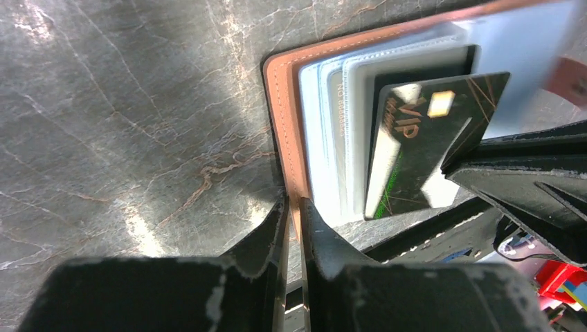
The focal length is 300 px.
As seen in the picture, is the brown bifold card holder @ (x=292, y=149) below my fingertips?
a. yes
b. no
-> b.
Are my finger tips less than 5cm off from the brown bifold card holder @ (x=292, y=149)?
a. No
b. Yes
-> b.
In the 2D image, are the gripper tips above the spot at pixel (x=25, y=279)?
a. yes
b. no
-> a.
